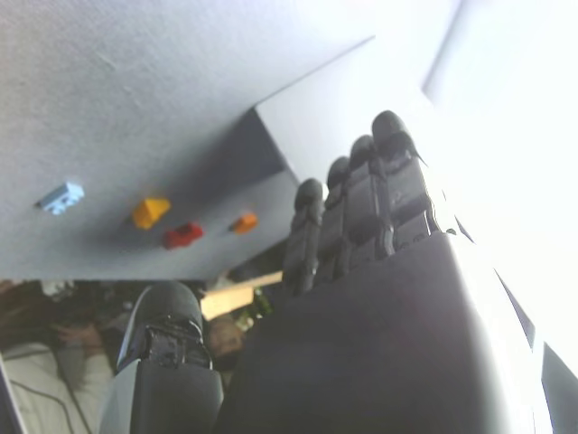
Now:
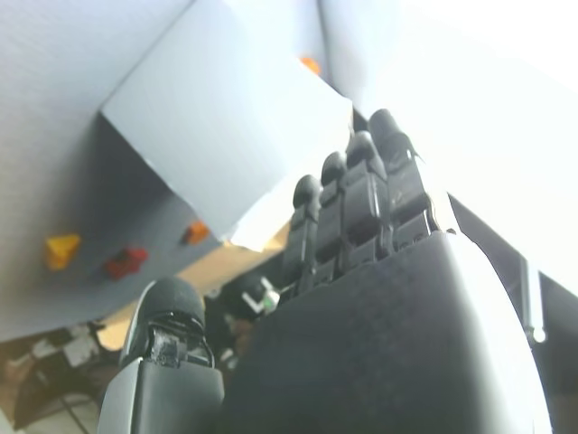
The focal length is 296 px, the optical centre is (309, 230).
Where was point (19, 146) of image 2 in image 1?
[184, 118]
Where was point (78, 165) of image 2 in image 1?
[209, 145]
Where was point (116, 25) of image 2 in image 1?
[306, 45]
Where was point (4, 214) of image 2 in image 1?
[134, 169]
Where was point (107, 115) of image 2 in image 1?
[258, 110]
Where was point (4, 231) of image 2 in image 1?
[124, 183]
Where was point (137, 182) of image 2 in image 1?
[236, 170]
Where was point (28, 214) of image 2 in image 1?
[149, 174]
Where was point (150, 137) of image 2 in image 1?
[297, 145]
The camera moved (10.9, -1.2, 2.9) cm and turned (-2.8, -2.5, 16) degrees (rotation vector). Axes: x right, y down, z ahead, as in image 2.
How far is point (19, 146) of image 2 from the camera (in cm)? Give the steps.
Match in image 1: (184, 118)
Lens distortion: too large to triangulate
Depth by eye ~ 23.2 cm
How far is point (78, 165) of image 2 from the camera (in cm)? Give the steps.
Match in image 1: (209, 145)
Lens distortion: small
Without the rotation = (209, 145) rotated by (2.8, 2.5, -16) degrees = (200, 160)
Disparity in x = 200 - 78 = 122 px
Pixels from centre = 200 - 309 = -109 px
Depth = (focal length * move right - pixels from centre * move ahead) / disparity = (296 * 10.9 - (-109) * 2.9) / 122 = (3226.4 - (-316.1)) / 122 = 3542.5 / 122 = 29.0 cm
